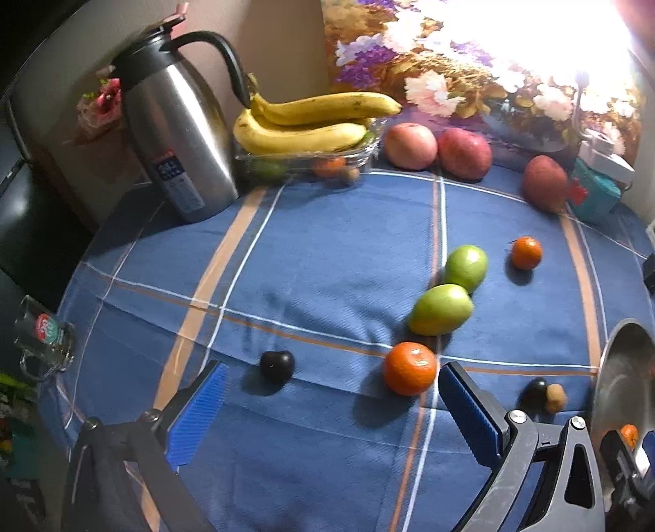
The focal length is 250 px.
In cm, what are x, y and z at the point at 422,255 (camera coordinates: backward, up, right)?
(-23.0, 3.1, 8.8)

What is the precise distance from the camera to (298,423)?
0.558 ft

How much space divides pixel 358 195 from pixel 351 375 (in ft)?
0.66

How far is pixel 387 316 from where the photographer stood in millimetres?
204

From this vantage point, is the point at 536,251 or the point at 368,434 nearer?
the point at 368,434

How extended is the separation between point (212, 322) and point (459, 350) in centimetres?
22.3

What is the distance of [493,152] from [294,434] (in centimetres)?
44.1

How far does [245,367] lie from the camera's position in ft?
0.64

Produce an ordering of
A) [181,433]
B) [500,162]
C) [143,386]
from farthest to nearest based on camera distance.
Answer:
[500,162], [143,386], [181,433]

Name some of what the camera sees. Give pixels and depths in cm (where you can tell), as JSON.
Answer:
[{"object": "dark plum", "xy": [277, 365], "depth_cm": 17.6}, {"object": "glass mug", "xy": [45, 340]}, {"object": "tangerine", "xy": [409, 367], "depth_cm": 15.4}, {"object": "steel kettle", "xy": [176, 135], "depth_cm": 20.1}]

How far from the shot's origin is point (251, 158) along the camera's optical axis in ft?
0.87

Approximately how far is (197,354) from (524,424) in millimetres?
243

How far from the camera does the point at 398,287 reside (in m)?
0.22

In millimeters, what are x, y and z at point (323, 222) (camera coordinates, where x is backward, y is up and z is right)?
(-265, 71, -9)

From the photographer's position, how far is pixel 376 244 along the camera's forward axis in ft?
0.80

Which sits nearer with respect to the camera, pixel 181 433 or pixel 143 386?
pixel 181 433

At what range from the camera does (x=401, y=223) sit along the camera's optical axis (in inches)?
9.94

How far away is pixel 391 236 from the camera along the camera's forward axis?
245 millimetres
